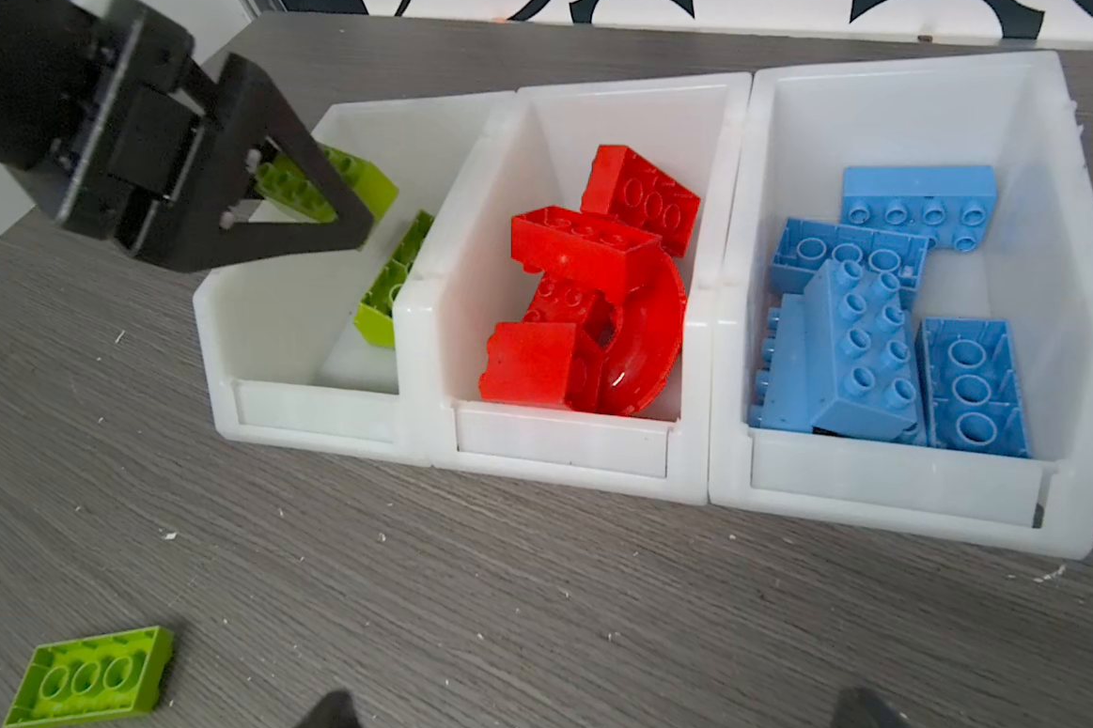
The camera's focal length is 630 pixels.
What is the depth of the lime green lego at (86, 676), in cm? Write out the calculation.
Physical size ≈ 3.6 cm
Edges: (81, 640), (93, 721)
Size in pixels = √((93 - 81)² + (721 - 640)²) = 82 px
Depth = focal length · physical size / size in pixels = 630 · 3.6 / 82 = 27.7 cm
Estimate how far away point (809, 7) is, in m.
0.47
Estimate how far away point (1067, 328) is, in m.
0.20
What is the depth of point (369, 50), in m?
0.59
